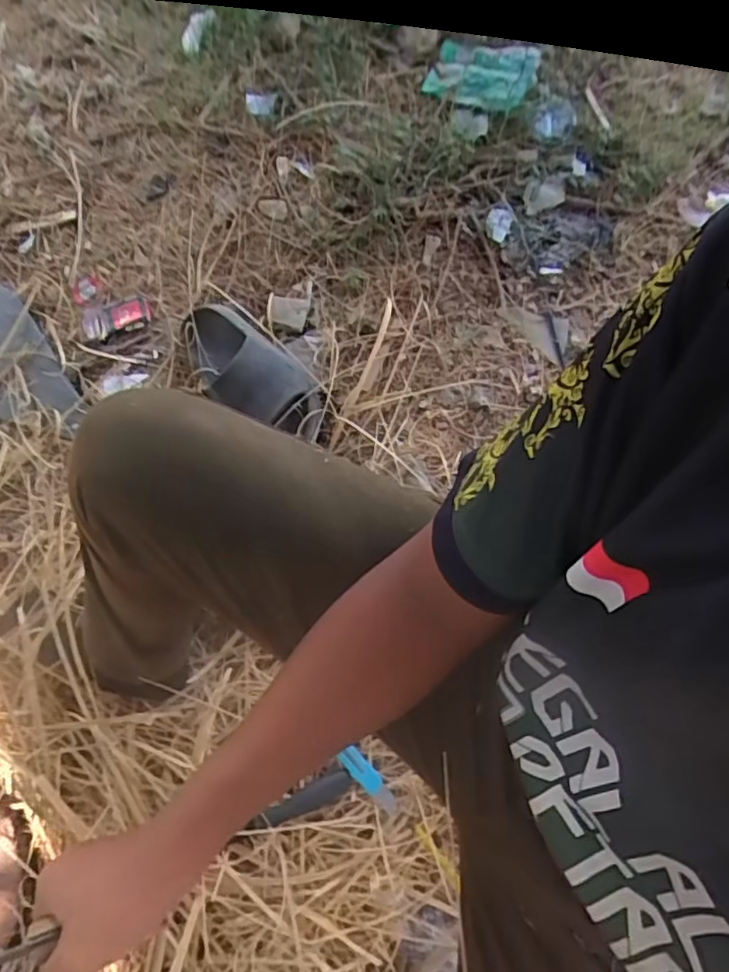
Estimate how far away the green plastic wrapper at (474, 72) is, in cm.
96.2
